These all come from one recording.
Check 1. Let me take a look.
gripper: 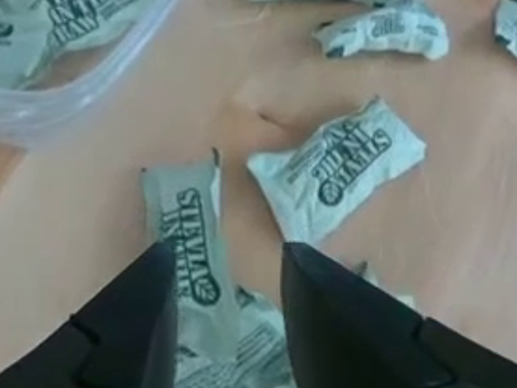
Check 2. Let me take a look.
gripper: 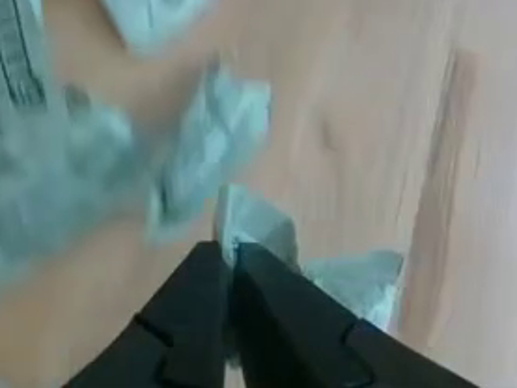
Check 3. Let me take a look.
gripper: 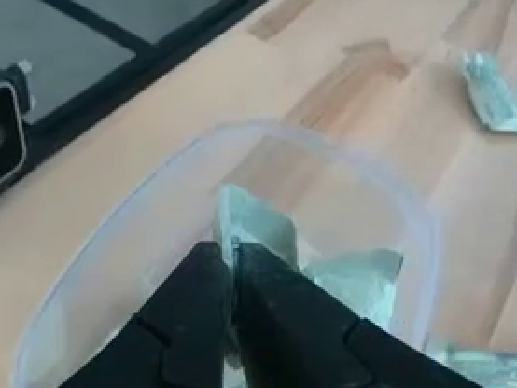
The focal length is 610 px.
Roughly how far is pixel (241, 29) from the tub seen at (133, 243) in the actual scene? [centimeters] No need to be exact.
17 cm.
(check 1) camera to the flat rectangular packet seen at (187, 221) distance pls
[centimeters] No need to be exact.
17 cm.
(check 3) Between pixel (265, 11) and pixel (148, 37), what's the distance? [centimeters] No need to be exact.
136 cm.
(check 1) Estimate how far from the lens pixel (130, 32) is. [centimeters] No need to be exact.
18 cm.
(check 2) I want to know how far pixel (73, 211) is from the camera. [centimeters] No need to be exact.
14 cm.
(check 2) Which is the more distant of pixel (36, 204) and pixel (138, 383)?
Pixel (36, 204).
